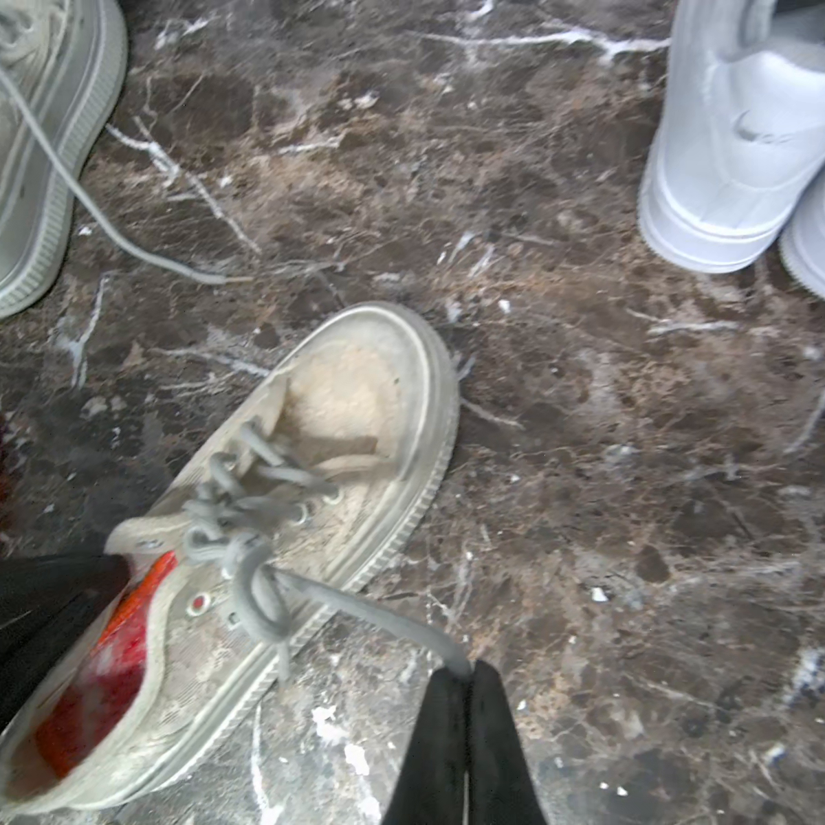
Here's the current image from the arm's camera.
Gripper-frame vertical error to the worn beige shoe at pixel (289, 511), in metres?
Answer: Down by 0.031 metres.
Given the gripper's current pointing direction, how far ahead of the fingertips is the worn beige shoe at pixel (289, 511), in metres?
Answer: 0.097 metres.
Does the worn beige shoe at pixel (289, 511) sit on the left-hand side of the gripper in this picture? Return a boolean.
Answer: True
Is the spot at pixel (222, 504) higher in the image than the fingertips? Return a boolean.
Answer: True.
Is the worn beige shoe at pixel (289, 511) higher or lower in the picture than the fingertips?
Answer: Higher.
